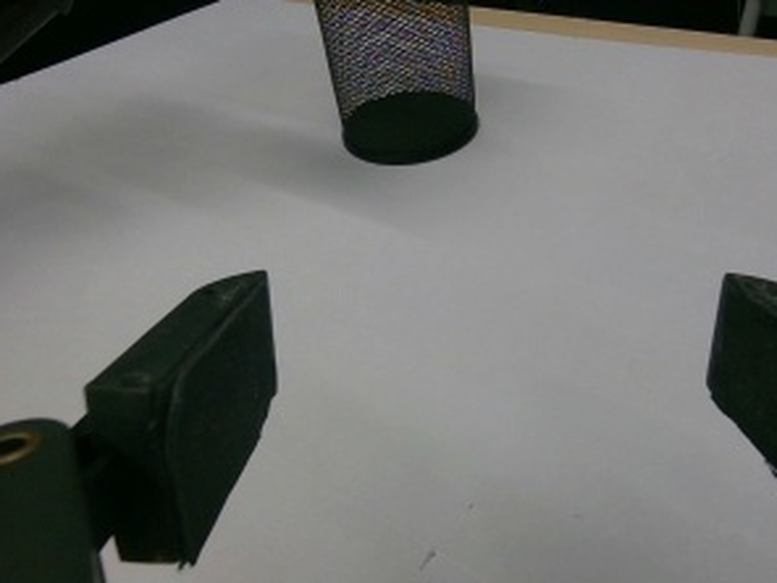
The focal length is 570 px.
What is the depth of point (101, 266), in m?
0.278
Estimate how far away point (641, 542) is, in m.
0.158
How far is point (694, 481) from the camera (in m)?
0.169
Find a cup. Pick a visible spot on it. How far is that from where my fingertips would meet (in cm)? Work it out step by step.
Where the fingertips would meet: pixel (487, 300), depth ≈ 11.2 cm
Cup: pixel (400, 64), depth ≈ 28.4 cm
Forward = object depth - fingertip depth = 28.4 - 11.2 = 17.2 cm
Right of the fingertips ≈ -3.0 cm
Down from the fingertips ≈ -10.7 cm
Straight-line distance = sqrt(forward^2 + right^2 + down^2) = sqrt(17.2^2 + (-3.0)^2 + (-10.7)^2) = 20.5 cm
